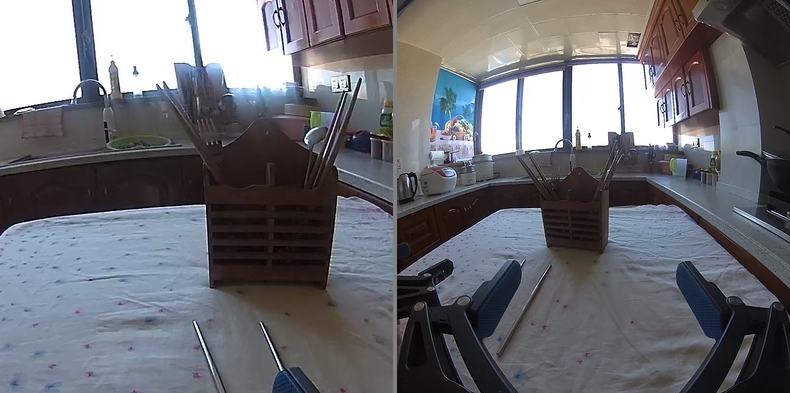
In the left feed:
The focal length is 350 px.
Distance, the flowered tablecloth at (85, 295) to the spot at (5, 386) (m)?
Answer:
Somewhere around 0.160 meters.
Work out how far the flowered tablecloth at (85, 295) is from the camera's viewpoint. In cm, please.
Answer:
37.1 centimeters from the camera.
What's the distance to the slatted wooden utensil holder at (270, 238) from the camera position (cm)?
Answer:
It's about 38.0 centimeters away.
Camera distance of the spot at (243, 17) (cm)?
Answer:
The depth is 209.1 centimeters.
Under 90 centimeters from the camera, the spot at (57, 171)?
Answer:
No
